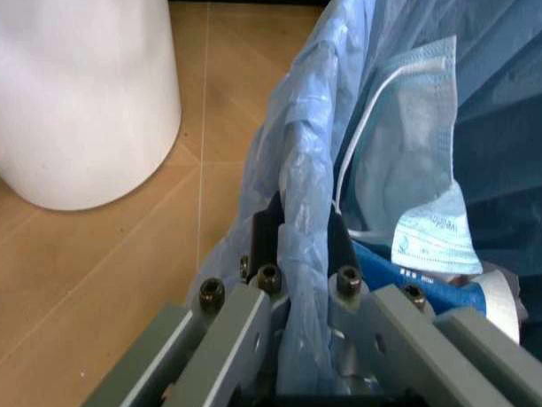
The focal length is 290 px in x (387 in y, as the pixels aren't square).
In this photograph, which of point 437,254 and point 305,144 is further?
point 437,254

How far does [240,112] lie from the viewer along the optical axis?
63.8cm

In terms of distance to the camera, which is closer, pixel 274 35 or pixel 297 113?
pixel 297 113

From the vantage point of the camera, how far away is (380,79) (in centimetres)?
18.0

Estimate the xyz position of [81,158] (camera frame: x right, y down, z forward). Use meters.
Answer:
(-0.283, -0.051, 0.423)

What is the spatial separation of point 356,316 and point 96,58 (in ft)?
1.287

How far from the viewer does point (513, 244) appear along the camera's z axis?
0.212 meters

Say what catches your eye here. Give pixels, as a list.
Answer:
- face mask (421, 168)

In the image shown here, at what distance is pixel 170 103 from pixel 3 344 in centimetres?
37.2

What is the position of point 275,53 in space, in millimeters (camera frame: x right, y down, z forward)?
(11, -287, 735)

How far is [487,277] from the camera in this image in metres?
0.163

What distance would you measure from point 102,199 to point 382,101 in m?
0.478

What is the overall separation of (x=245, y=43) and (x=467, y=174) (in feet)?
2.083

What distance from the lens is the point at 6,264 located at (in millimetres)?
452

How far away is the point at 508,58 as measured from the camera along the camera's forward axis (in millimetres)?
171

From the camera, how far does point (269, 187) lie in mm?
138

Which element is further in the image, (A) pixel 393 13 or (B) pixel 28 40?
(B) pixel 28 40

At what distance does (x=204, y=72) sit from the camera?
68.2 centimetres
